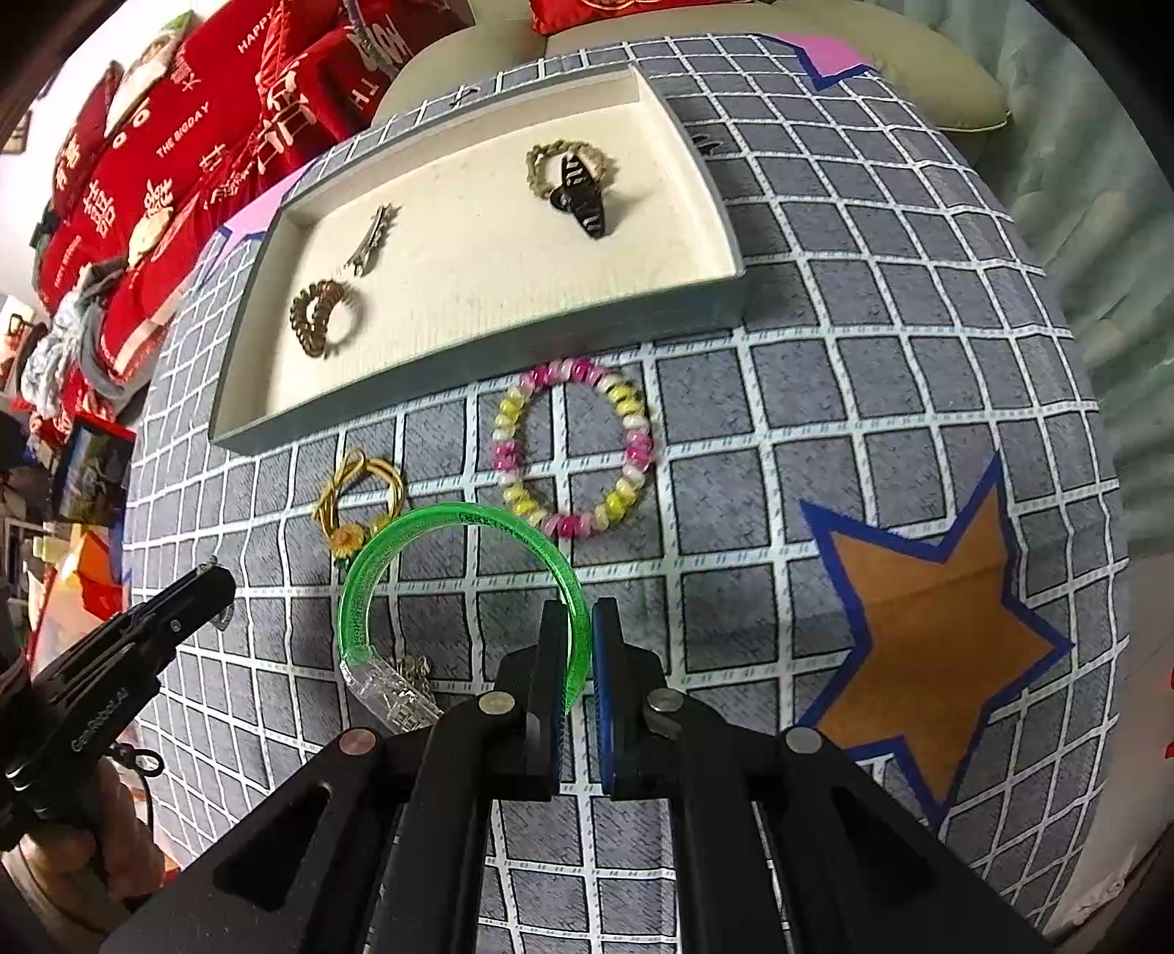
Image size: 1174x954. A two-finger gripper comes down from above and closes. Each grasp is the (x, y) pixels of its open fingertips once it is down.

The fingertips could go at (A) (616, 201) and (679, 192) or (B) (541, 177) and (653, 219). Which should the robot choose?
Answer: B

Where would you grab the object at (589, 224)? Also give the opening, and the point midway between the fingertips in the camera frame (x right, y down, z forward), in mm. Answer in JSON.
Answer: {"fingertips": [[549, 183], [624, 227]], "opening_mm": 60, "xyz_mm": [4, -149, 189]}

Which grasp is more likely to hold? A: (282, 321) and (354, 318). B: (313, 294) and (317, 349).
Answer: A

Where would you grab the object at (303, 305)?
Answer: [[286, 330], [357, 299]]

